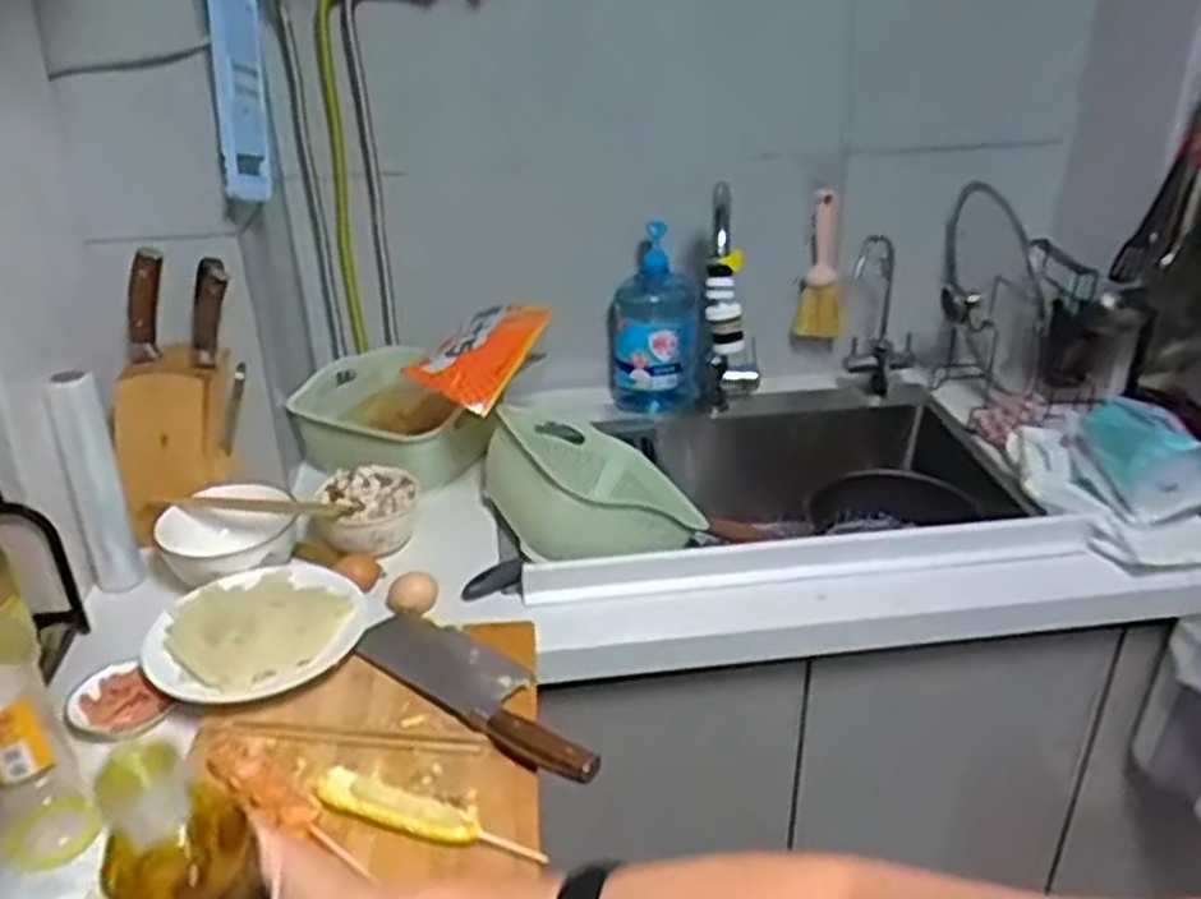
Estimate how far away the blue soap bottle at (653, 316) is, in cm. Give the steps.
Edge pixels: (653, 219), (653, 414)
True size ≈ 27.3 cm
Apparent size = 414 - 219 = 195 px
Focal length ≈ 1010 px
Distance from the camera = focal length * true size / apparent size = 1010 * 27.3 / 195 = 141.4 cm
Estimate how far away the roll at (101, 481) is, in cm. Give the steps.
Edge pixels: (65, 372), (124, 592)
True size ≈ 23.7 cm
Apparent size = sqrt((124 - 65)^2 + (592 - 372)^2) = 228 px
Distance from the camera = focal length * true size / apparent size = 1010 * 23.7 / 228 = 105.0 cm
